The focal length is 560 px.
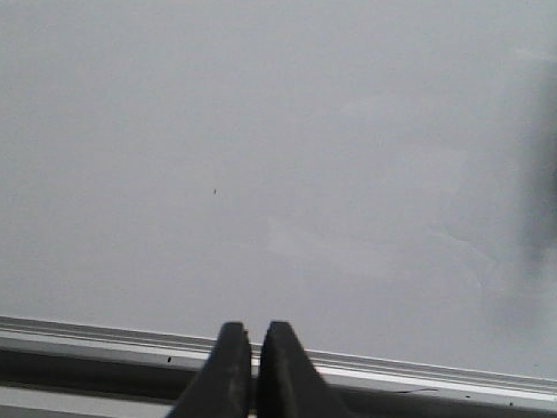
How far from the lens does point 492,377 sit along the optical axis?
31.4 cm

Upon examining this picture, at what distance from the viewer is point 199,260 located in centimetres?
28.5

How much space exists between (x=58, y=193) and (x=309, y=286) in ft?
0.437

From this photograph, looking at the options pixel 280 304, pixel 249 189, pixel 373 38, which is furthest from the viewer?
pixel 280 304

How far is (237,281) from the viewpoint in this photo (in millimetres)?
290

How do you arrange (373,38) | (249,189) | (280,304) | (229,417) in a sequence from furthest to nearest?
(280,304)
(249,189)
(373,38)
(229,417)

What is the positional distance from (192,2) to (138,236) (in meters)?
0.114

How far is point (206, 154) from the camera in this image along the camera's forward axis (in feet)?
0.872

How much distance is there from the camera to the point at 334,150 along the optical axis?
0.267m

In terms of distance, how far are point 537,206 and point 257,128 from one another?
14.1cm

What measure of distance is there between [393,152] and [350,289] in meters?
0.075

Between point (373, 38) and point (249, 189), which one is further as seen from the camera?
point (249, 189)

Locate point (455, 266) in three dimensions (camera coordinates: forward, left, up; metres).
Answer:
(0.290, -0.090, -0.029)

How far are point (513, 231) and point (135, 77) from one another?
0.645 feet

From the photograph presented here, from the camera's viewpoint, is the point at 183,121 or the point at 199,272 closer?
the point at 183,121

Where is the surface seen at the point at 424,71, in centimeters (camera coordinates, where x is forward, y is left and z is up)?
(25.6, -6.5, 6.2)

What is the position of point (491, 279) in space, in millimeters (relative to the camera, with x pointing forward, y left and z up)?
(294, -108, -36)

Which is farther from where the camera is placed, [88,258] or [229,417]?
[88,258]

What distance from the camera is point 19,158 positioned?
0.263 meters

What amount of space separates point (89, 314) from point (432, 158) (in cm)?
19.1

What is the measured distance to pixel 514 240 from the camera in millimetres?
286

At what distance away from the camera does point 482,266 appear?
0.291m

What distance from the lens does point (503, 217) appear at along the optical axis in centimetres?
28.2
